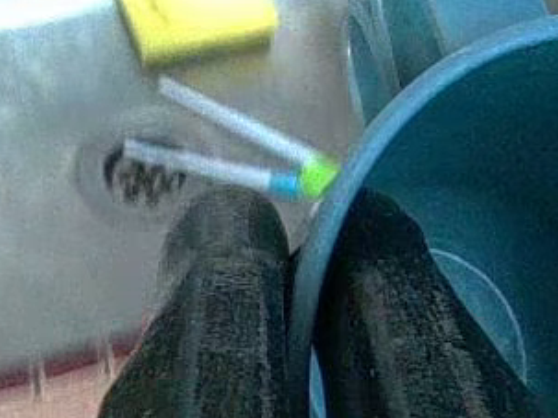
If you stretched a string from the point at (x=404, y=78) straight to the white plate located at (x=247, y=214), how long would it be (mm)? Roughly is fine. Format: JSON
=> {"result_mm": null}
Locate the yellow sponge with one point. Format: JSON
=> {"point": [192, 0]}
